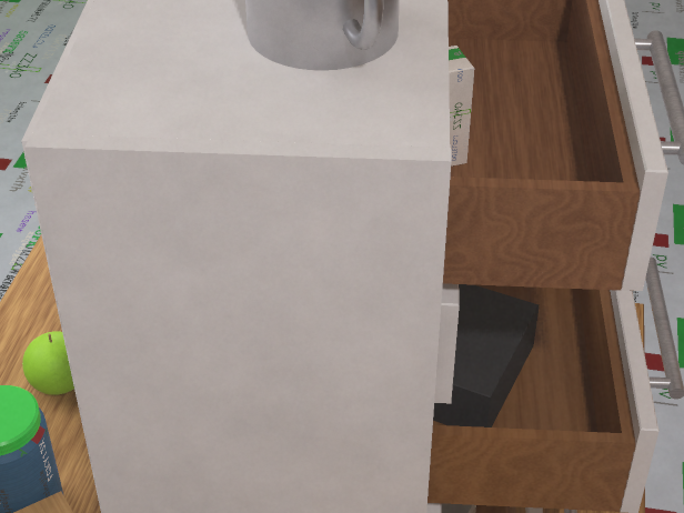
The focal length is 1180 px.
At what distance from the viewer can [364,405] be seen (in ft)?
2.379

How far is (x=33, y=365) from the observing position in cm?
114.8

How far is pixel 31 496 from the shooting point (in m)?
1.013

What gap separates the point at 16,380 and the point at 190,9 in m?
0.597

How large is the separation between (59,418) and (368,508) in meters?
0.474

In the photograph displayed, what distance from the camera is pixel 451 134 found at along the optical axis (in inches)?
29.52

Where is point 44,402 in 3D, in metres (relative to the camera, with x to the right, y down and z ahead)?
(-0.296, 0.145, 1.176)

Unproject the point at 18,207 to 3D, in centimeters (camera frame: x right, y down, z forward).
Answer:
(-71.3, -10.9, 260.4)

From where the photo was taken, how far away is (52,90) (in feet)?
2.154

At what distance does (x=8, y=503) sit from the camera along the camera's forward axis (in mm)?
1006

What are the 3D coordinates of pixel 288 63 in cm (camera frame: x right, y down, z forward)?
(-3.1, -11.0, 67.4)

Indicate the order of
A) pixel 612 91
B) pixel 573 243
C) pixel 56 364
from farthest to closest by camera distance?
pixel 56 364 → pixel 612 91 → pixel 573 243

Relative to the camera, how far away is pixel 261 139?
0.620 m

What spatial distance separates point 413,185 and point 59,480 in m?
0.578

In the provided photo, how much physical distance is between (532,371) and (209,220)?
0.361 metres

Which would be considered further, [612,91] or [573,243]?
[612,91]

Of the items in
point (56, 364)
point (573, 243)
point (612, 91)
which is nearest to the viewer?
point (573, 243)

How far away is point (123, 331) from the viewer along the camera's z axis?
696 mm

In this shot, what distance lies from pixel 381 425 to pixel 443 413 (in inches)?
5.16

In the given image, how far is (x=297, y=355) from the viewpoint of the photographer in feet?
2.299

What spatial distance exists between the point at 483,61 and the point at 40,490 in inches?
20.60

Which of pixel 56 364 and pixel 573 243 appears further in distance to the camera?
pixel 56 364
